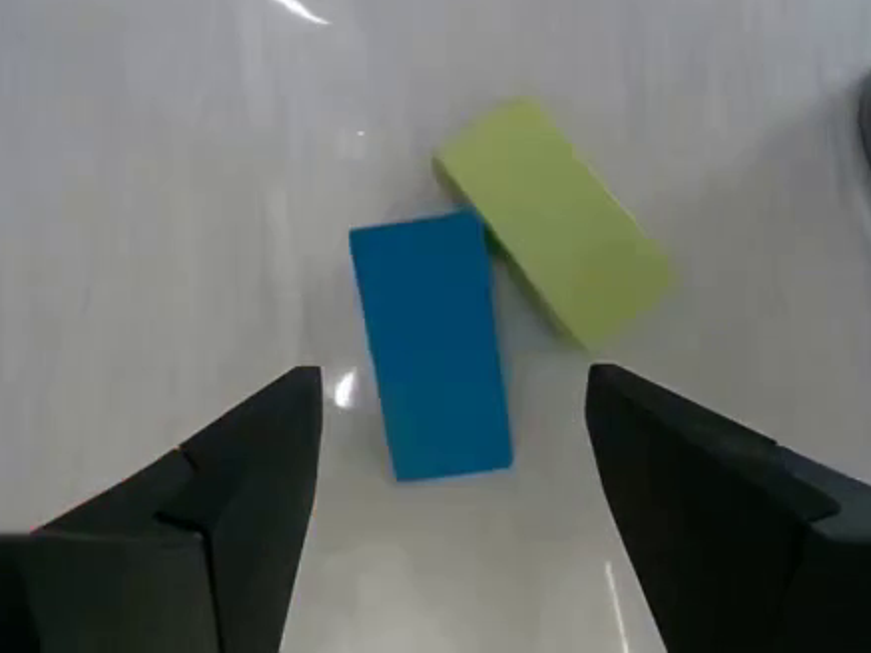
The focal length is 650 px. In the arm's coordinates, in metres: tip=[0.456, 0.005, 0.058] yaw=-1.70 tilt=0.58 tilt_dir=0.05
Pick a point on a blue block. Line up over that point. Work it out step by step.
Blue block: pixel (431, 373)
Going straight down, the gripper lands at: (476, 412)
Error right in the image ≈ -0.010 m
Error up in the image ≈ 0.009 m
Image right, in the arm's axes = (cos(yaw), sin(yaw)) = (cos(-1.70), sin(-1.70)) = (-0.129, -0.992)
Image up, in the arm's axes = (-sin(yaw), cos(yaw)) = (0.992, -0.129)
Move = error right × image right + error up × image up = -0.010 × (-0.129, -0.992) + 0.009 × (0.992, -0.129) = (0.010, 0.009) m
Goal = tip + move = (0.456, 0.005) + (0.010, 0.009) = (0.466, 0.014) m
Length of the move = √(0.010² + 0.009²) = 0.013 m
Lined up to begin with (within 0.02 m)? 0.013 < 0.02, so yes
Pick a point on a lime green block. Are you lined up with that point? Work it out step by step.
Lime green block: pixel (553, 219)
Going straight down, the gripper lands at: (476, 412)
Error right in the image ≈ 0.018 m
Error up in the image ≈ 0.045 m
Image right, in the arm's axes = (cos(yaw), sin(yaw)) = (cos(-1.70), sin(-1.70)) = (-0.129, -0.992)
Image up, in the arm's axes = (-sin(yaw), cos(yaw)) = (0.992, -0.129)
Move = error right × image right + error up × image up = 0.018 × (-0.129, -0.992) + 0.045 × (0.992, -0.129) = (0.042, -0.024) m
Goal = tip + move = (0.456, 0.005) + (0.042, -0.024) = (0.498, -0.019) m
Length of the move = √(0.042² + (-0.024)²) = 0.048 m
Lined up (within 0.02 m)? 0.048 ≥ 0.02, so no
